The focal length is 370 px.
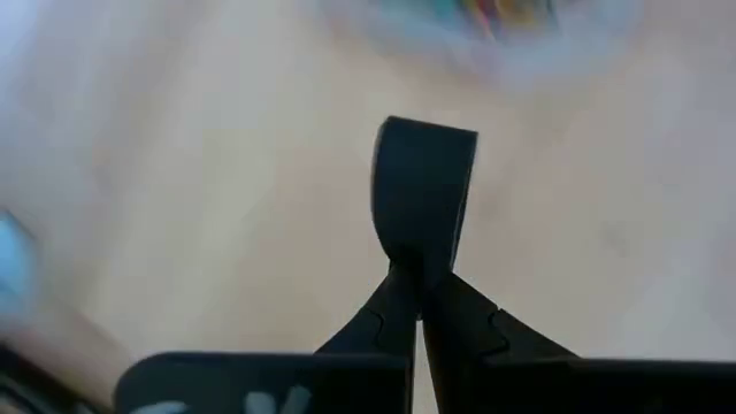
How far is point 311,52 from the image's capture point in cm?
25.1

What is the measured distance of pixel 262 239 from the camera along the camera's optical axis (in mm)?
263

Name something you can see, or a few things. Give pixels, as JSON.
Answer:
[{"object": "dark rubber band", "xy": [424, 189]}]

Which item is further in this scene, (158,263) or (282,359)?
(158,263)

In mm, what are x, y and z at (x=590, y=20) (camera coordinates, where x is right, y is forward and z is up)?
(135, 226, 118)

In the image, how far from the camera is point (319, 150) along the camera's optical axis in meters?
0.25

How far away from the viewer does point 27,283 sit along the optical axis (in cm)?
29.1

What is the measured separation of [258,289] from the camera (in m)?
0.27

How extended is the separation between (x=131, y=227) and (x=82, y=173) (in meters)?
0.06

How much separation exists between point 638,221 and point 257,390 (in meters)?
0.26

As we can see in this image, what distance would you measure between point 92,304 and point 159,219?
0.09 m

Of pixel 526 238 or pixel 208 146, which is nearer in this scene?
pixel 526 238

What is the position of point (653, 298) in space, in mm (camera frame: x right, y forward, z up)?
(177, 231, -54)

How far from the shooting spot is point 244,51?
25.7cm

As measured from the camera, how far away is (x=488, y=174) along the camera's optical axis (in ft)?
0.79

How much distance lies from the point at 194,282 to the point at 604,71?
0.31 m

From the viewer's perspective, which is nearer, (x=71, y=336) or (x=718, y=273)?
(x=718, y=273)

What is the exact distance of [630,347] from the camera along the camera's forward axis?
0.23 m
